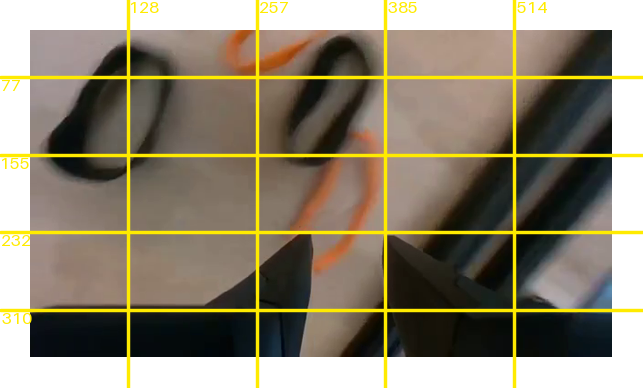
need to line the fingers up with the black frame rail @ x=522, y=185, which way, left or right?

Right

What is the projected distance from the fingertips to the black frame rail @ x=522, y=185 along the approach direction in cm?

5.5 centimetres

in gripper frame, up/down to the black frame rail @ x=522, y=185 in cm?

Up 0.4 centimetres

